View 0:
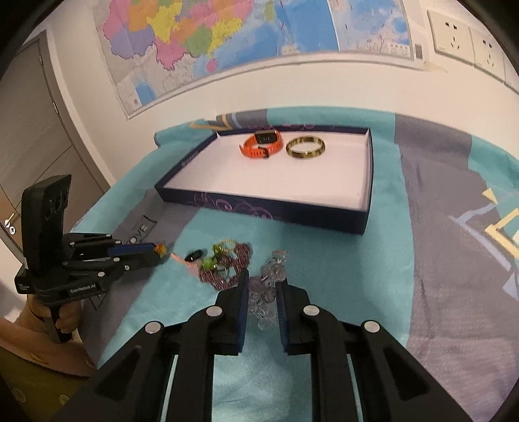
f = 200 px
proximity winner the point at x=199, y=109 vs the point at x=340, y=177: The point at x=340, y=177
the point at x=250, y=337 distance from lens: 5.3 inches
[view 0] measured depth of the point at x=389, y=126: 10.4 inches
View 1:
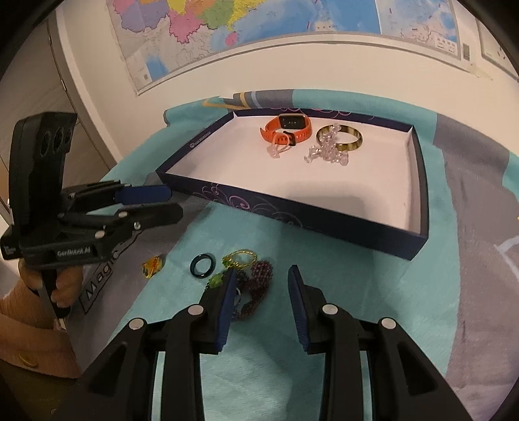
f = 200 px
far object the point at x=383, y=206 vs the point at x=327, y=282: The point at x=383, y=206
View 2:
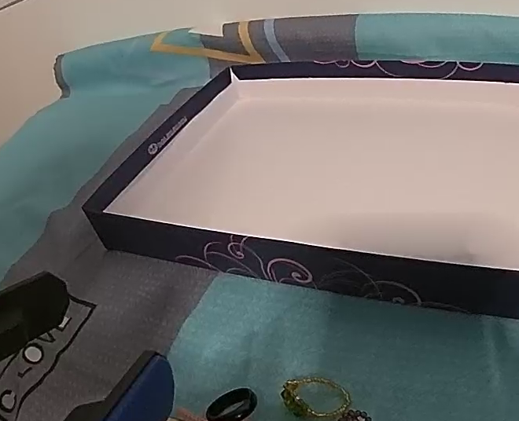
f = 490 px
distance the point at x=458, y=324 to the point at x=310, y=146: 6.6 inches
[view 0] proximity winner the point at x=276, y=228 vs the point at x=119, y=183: The point at x=276, y=228
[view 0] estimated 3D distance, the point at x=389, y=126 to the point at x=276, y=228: 11.0 inches
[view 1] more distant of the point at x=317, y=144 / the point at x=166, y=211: The point at x=317, y=144
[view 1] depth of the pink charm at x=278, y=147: 9.7 inches
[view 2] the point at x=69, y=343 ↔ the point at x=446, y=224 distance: 8.3 inches
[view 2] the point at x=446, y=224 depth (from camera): 9.0 inches
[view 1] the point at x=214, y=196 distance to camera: 7.7 inches
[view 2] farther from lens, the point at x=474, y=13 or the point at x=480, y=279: The point at x=474, y=13
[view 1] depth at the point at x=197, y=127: 15.9 inches
